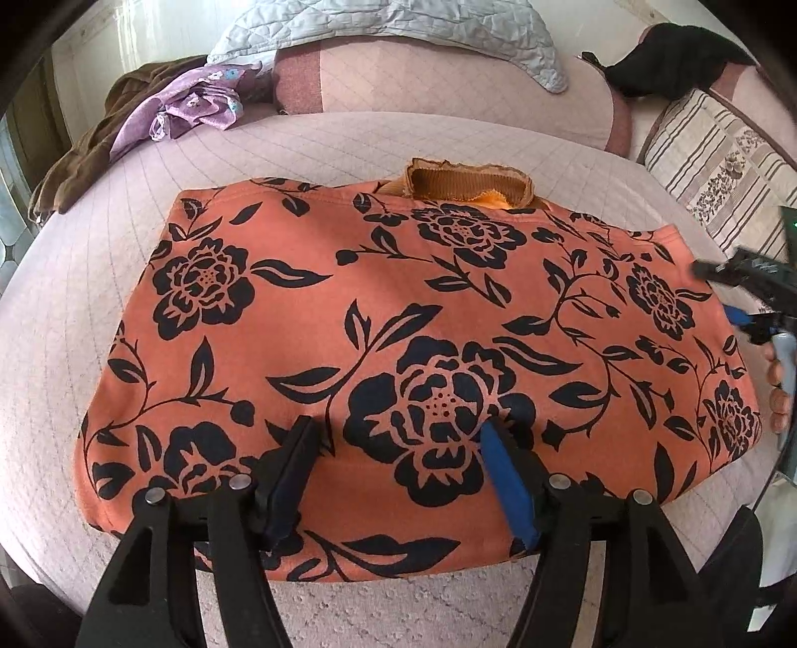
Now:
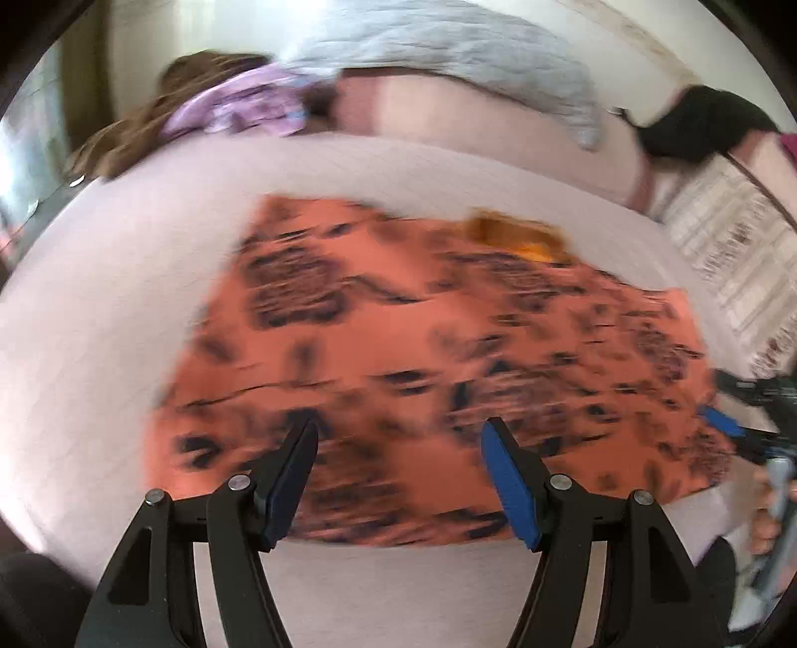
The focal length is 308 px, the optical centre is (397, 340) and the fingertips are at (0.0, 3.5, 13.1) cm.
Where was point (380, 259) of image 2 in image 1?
[289, 235]
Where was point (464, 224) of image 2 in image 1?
[401, 180]
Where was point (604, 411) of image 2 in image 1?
[590, 389]
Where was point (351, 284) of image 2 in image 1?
[256, 272]
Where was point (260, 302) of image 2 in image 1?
[167, 309]
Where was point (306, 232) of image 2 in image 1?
[219, 222]
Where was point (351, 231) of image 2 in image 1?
[263, 210]
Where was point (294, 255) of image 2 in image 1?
[204, 250]
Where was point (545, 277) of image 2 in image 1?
[502, 225]
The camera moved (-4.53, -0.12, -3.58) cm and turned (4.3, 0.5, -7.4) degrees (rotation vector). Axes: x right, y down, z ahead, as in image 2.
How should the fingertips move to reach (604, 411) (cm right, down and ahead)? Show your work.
In image 1: (590, 389)
Lens distortion: too large to triangulate
Depth by eye: about 16.1 cm
Right of the camera: about 13.3 cm
Down from the camera: about 4.6 cm
From the fingertips = (right, down, depth) - fingertips = (13.3, 4.6, 16.1) - (0.0, 3.5, 13.1) = (13.3, 1.1, 3.0) cm
Between the fingers? no
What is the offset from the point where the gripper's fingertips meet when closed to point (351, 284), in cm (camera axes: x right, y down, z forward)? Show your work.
In image 1: (256, 272)
Lens distortion: too large to triangulate
Depth by eye: about 19.3 cm
Right of the camera = (x - centre x) * depth / focal length = (351 - 397) * 19.3 / 308 = -2.9 cm
Down from the camera = (y - centre y) * depth / focal length = (284 - 340) * 19.3 / 308 = -3.5 cm
From the fingertips = (right, down, depth) - fingertips = (-2.9, -3.5, 19.3) - (0.0, 3.5, 13.1) = (-2.9, -7.0, 6.2) cm
Between the fingers? no
